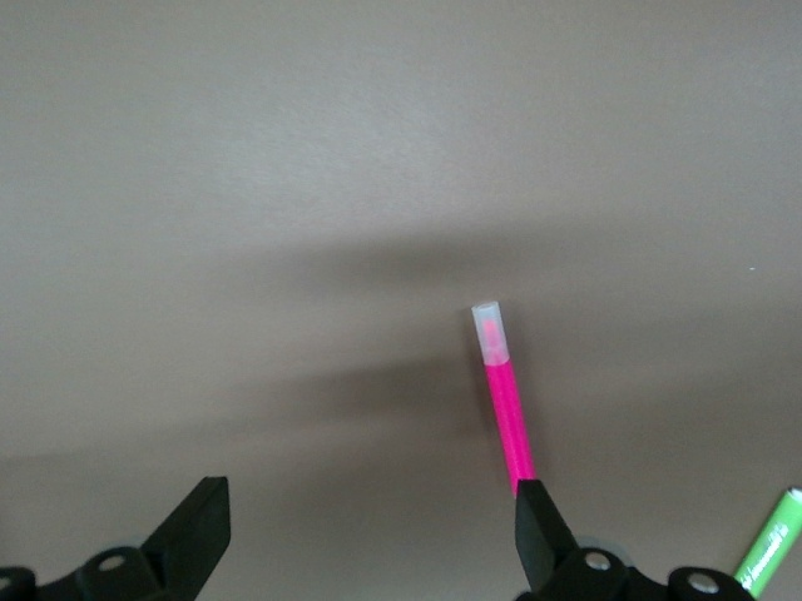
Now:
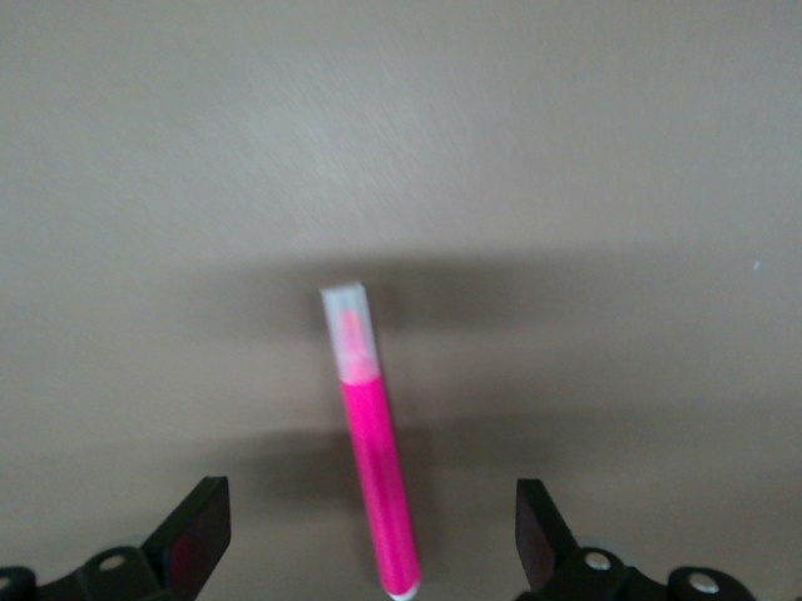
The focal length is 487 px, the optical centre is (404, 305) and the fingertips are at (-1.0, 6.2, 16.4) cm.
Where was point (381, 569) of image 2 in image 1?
[511, 470]
